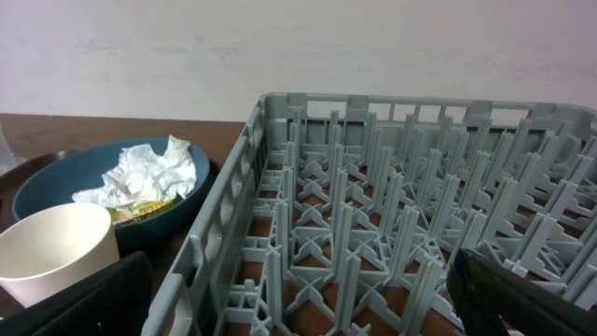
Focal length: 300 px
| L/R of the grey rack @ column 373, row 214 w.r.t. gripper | Right |
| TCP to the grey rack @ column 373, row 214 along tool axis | 23.9 cm |
